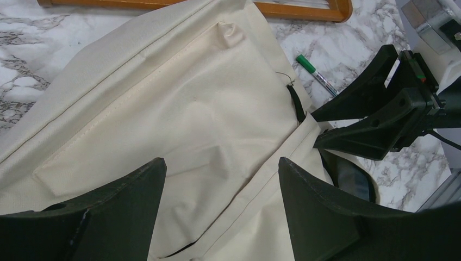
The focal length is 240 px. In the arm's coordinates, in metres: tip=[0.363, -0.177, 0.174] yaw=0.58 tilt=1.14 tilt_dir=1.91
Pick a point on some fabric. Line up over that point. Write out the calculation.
Fabric: pixel (170, 92)
Spot straight below the gripper: (181, 169)
Offset right in the image ~ -0.018 m
Offset up in the image ~ 0.071 m
Image right, in the arm's axes = (cos(yaw), sin(yaw)) = (cos(0.58), sin(0.58)) = (0.836, 0.548)
Image up, in the arm's axes = (-sin(yaw), cos(yaw)) = (-0.548, 0.836)
Move = offset right * image right + offset up * image up = -0.018 * (0.836, 0.548) + 0.071 * (-0.548, 0.836) = (-0.054, 0.049) m
Target = tip + move = (0.363, -0.177) + (-0.054, 0.049) = (0.309, -0.128) m
Distance to move = sqrt((-0.054)**2 + 0.049**2) = 0.073 m
Lined up to begin with (within 0.02 m)? 0.073 >= 0.02, so no
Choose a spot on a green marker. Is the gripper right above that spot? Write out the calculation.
Green marker: pixel (301, 59)
Spot straight below the gripper: (181, 169)
Offset right in the image ~ 0.220 m
Offset up in the image ~ 0.197 m
Image right, in the arm's axes = (cos(yaw), sin(yaw)) = (cos(0.58), sin(0.58)) = (0.836, 0.548)
Image up, in the arm's axes = (-sin(yaw), cos(yaw)) = (-0.548, 0.836)
Move = offset right * image right + offset up * image up = 0.220 * (0.836, 0.548) + 0.197 * (-0.548, 0.836) = (0.076, 0.285) m
Target = tip + move = (0.363, -0.177) + (0.076, 0.285) = (0.439, 0.108) m
Distance to move = sqrt(0.076**2 + 0.285**2) = 0.295 m
Lined up (within 0.02 m)? 0.295 >= 0.02, so no
